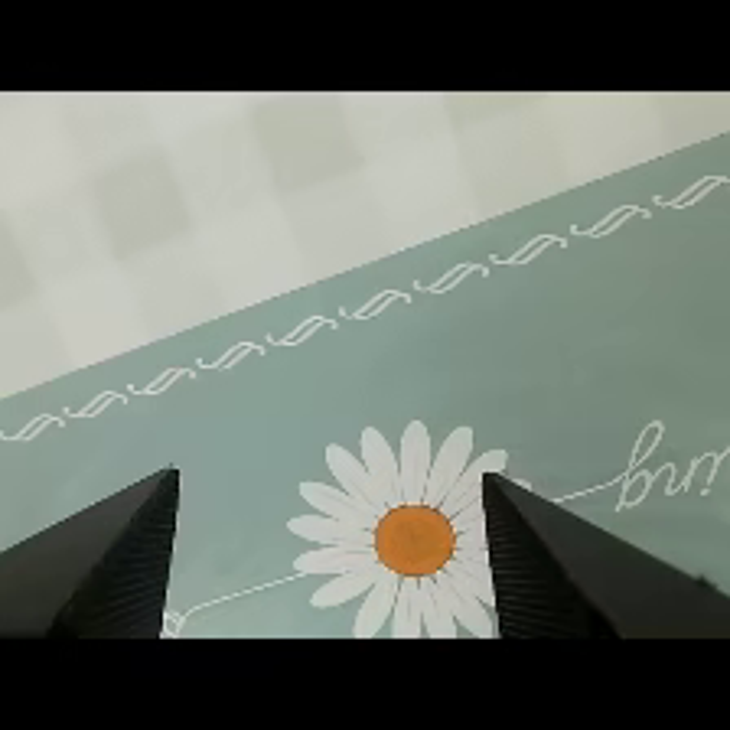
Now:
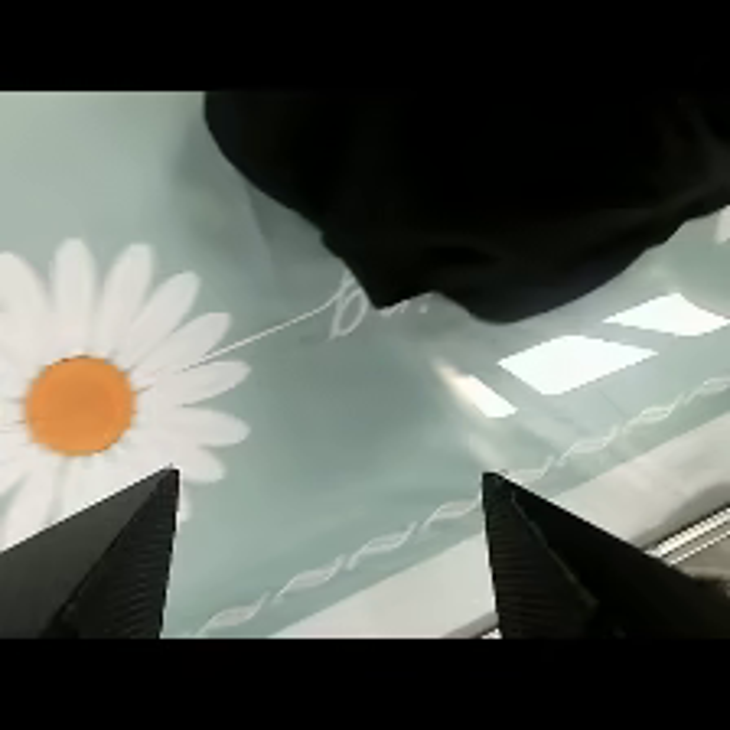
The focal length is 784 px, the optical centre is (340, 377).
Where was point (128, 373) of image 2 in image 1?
[450, 520]
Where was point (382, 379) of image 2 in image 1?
[664, 545]
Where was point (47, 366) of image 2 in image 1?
[392, 509]
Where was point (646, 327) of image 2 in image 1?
out of view
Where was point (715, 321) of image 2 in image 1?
out of view
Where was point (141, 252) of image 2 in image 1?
[466, 432]
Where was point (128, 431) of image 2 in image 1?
[448, 562]
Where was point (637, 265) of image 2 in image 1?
out of view
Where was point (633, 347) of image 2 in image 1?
out of view
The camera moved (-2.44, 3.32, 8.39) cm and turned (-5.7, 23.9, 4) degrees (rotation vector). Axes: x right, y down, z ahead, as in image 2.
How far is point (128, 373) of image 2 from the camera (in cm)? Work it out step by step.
In image 1: (450, 520)
Lens distortion: small
Corrected for the turn = (450, 520) rotated by (5.7, -23.9, -4) degrees = (125, 446)
Disparity in y = 446 - 373 = 73 px
Pixels from centre = 446 - 377 = 69 px
Depth = (focal length * move down - pixels from centre * move ahead) / disparity = (784 * 3.32 - 69 * 8.39) / 73 = (2602.88 - 578.91) / 73 = 2023.97 / 73 = 27.7 cm
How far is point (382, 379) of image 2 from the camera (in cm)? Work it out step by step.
In image 1: (664, 545)
Lens distortion: small
Corrected for the turn = (664, 545) rotated by (5.7, -23.9, -4) degrees = (325, 444)
Disparity in y = 444 - 379 = 65 px
Pixels from centre = 444 - 377 = 67 px
Depth = (focal length * move down - pixels from centre * move ahead) / disparity = (784 * 3.32 - 67 * 8.39) / 65 = (2602.88 - 562.13) / 65 = 2040.75 / 65 = 31.4 cm
